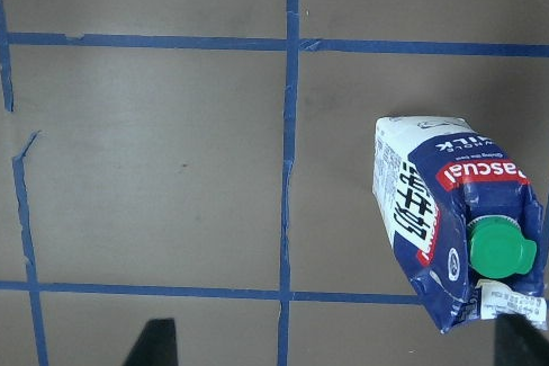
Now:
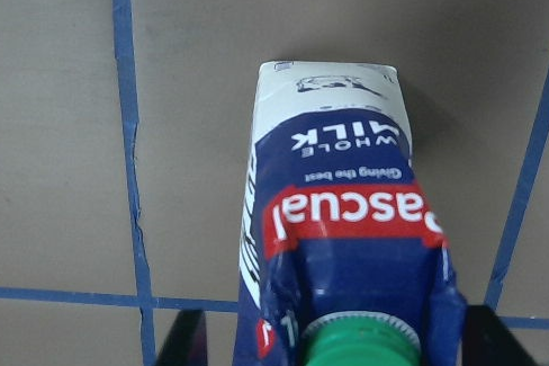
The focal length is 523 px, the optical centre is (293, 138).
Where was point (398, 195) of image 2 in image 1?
[503, 163]
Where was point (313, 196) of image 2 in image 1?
[464, 165]
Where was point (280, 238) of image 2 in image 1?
[453, 182]
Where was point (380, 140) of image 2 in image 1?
[487, 142]
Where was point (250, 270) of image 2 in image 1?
[407, 227]
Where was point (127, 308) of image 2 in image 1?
[271, 300]
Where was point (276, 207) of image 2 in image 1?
[445, 171]
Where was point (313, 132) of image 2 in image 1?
[448, 142]
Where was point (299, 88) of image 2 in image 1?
[421, 127]
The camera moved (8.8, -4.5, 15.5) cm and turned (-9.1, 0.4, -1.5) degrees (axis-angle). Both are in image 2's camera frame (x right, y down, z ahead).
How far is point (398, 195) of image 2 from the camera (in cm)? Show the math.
In image 1: (503, 163)
Lens distortion: small
Without the rotation = (503, 163) rotated by (9.1, -0.4, 1.5) degrees = (500, 85)
Disparity in y = 85 - 195 = -110 px
Pixels from centre = 85 - 138 = -53 px
Depth = (focal length * move down - pixels from centre * move ahead) / disparity = (523 * (-4.5) - (-53) * 15.5) / (-110) = (-2353.5 - (-821.5)) / (-110) = -1532 / (-110) = 13.9 cm
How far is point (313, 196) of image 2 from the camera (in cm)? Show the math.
In image 1: (464, 165)
Lens distortion: small
Without the rotation = (464, 165) rotated by (9.1, -0.4, 1.5) degrees = (461, 86)
Disparity in x = 461 - 313 = 148 px
Pixels from centre = 461 - 293 = 168 px
Depth = (focal length * move right - pixels from centre * move ahead) / disparity = (523 * 8.8 - 168 * 15.5) / 148 = (4602.4 - 2604) / 148 = 1998.4 / 148 = 13.5 cm
